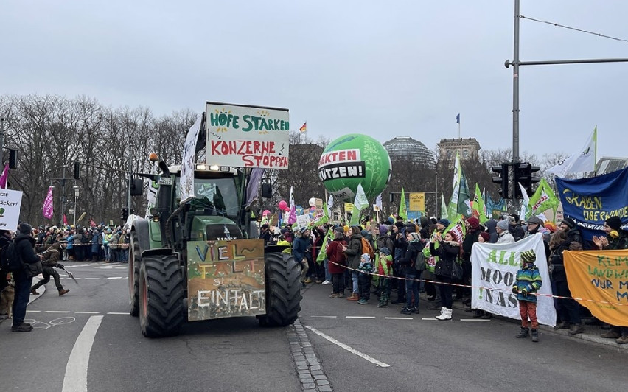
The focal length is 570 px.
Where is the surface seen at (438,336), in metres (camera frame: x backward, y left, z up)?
(-9.10, -2.03, -2.28)

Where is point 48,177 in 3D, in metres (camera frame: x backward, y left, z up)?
(-51.47, 23.73, 1.67)

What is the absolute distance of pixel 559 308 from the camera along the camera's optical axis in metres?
9.72

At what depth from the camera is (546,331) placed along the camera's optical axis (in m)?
9.72

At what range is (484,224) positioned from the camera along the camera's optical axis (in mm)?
14635

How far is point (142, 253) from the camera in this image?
925cm

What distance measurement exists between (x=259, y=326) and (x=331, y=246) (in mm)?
5514

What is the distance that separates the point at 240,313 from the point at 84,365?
2.44 meters

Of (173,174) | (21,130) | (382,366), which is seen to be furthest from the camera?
(21,130)

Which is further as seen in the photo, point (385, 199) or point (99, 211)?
point (385, 199)

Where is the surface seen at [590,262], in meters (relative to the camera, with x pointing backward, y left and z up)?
(-9.00, -4.47, -1.08)

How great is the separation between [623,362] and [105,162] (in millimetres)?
53149

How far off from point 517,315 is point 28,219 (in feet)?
161

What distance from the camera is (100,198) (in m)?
55.7

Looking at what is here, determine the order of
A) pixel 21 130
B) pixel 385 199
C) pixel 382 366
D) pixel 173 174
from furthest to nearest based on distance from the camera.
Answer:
pixel 385 199
pixel 21 130
pixel 173 174
pixel 382 366

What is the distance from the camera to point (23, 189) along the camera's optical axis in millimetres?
50763

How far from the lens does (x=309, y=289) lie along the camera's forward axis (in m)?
16.3

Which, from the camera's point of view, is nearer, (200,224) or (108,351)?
(108,351)

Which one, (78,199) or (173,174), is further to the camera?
(78,199)

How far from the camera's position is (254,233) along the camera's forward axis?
35.0ft

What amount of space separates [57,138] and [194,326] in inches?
1857

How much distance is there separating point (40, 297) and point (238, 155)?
870 centimetres

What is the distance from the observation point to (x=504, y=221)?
11.2 metres
